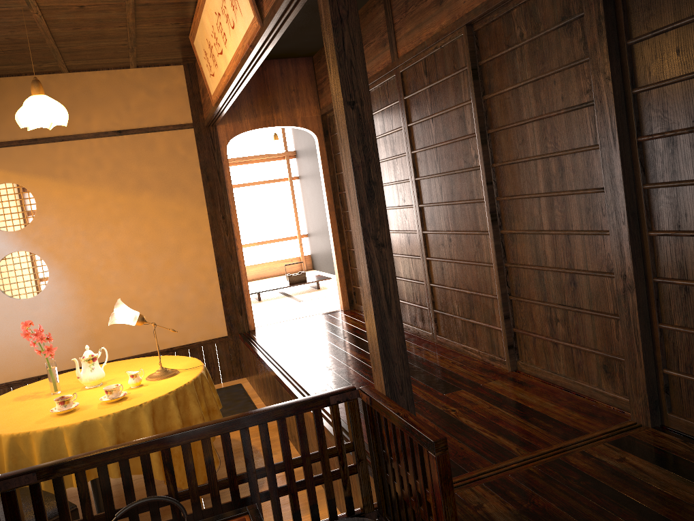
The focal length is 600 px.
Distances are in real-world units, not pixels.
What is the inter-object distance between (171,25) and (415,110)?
1957 millimetres

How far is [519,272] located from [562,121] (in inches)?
35.9

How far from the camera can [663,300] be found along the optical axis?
2.48m

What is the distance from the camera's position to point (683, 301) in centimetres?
238

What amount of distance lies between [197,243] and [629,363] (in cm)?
412

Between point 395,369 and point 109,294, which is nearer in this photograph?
point 395,369

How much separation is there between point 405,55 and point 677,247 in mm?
2352

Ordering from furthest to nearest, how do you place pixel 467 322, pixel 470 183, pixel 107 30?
pixel 107 30, pixel 467 322, pixel 470 183

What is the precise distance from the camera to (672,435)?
97.3 inches

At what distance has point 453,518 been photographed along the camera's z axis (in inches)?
62.4

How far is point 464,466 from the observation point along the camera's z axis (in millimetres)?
2476

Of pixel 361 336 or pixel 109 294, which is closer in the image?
pixel 361 336

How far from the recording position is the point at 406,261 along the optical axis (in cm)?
473

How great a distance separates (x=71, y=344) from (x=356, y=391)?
4.18m

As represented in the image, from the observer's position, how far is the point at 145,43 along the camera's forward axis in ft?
15.8

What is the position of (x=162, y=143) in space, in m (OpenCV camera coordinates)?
(-1.71, -1.08, 5.57)

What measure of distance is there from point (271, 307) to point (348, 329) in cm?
202

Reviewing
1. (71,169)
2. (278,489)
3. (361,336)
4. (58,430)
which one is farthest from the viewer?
(71,169)

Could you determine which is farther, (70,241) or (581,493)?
(70,241)

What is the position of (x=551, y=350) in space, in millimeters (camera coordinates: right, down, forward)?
(1094, 483, 3250)

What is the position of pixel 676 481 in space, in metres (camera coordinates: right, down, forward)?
(1.15, 0.77, 2.13)

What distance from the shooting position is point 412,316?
4.82 meters

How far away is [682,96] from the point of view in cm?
221
